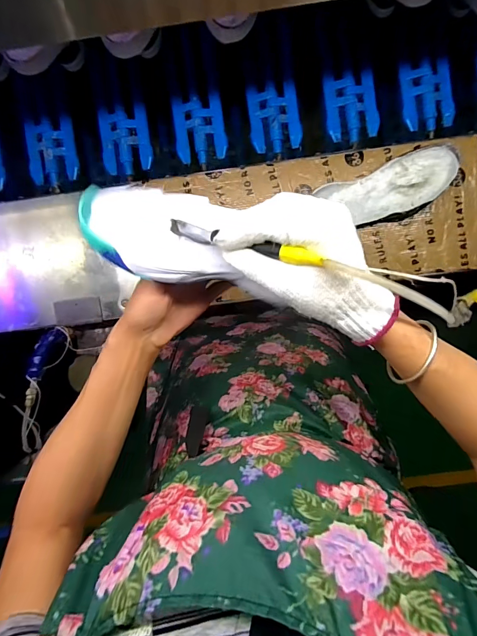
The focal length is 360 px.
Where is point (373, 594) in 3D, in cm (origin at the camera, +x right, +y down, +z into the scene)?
(7.1, 14.3, 19.1)

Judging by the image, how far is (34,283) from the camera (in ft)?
2.233

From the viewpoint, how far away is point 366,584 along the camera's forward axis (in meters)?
0.194

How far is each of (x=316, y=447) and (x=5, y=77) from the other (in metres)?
0.832

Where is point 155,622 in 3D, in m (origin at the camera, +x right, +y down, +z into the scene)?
(-0.046, 0.168, 0.209)

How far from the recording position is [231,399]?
1.423ft

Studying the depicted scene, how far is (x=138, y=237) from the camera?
330 millimetres

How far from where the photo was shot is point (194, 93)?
0.651 m

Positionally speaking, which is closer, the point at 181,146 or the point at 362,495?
the point at 362,495

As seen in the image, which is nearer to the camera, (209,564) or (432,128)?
(209,564)

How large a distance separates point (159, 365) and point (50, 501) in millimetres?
366

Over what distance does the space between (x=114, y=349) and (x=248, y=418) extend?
6.56 inches

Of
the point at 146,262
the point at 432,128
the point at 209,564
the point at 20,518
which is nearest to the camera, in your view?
the point at 209,564

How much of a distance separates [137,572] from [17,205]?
663 millimetres

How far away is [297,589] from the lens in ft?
0.637

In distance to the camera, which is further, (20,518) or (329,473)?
(20,518)

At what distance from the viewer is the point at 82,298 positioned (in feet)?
2.234

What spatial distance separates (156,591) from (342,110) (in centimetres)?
72.0

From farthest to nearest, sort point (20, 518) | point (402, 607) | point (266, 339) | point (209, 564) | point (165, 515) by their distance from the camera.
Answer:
point (266, 339)
point (20, 518)
point (165, 515)
point (209, 564)
point (402, 607)

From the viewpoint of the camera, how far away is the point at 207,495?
243 mm

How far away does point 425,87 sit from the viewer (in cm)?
62.0

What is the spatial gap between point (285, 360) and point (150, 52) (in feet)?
1.977

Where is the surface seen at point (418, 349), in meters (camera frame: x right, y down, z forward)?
(0.147, 0.025, 0.289)
